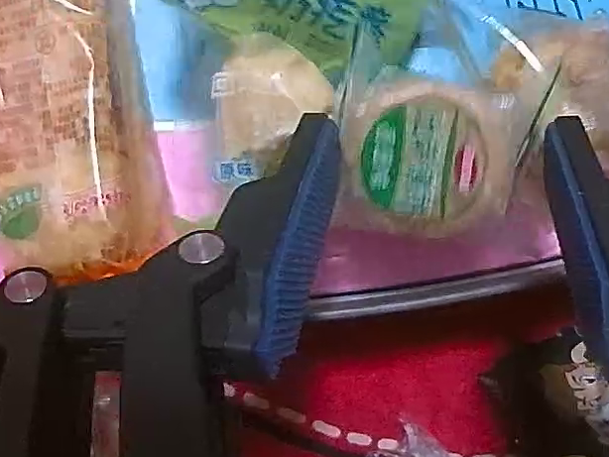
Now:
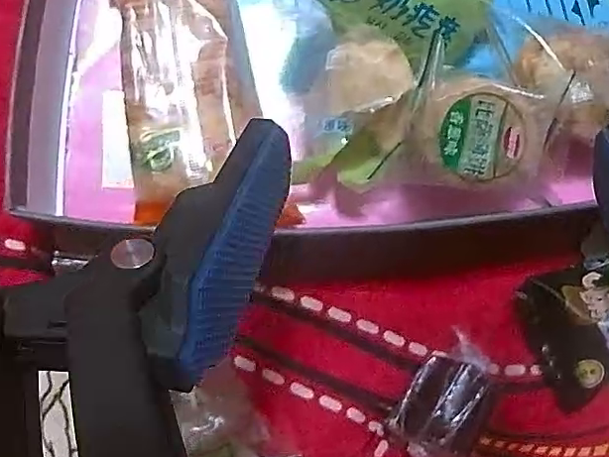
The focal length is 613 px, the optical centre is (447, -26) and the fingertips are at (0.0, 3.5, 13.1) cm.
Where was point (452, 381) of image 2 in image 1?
out of view
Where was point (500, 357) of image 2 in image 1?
[463, 448]
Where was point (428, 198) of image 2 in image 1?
[360, 259]
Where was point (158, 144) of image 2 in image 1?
[18, 202]
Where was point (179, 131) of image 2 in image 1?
[40, 185]
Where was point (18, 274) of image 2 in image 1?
out of view
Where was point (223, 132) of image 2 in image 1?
[90, 185]
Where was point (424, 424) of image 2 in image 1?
out of view
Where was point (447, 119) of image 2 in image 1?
[371, 138]
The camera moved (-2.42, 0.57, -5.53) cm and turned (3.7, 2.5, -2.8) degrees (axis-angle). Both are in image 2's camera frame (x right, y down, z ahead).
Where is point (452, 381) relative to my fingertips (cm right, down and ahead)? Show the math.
Same point in image 1: out of view, so can't triangulate
Depth ~ 15.0 cm
Right of the camera ~ 0.2 cm
Down from the camera ~ 11.9 cm
Offset = (right, down, depth) - fingertips = (0.2, 11.9, 15.0) - (0.0, 3.5, 13.1) = (0.2, 8.4, 1.9) cm
Between the fingers? no
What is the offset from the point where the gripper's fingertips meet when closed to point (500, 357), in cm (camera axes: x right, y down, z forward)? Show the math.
Same point in image 1: (463, 448)
Lens distortion: too large to triangulate
Depth ~ 17.2 cm
Right of the camera ~ 1.7 cm
Down from the camera ~ 12.6 cm
Offset = (right, down, depth) - fingertips = (1.7, 12.6, 17.2) - (0.0, 3.5, 13.1) = (1.7, 9.1, 4.1) cm
Between the fingers? no
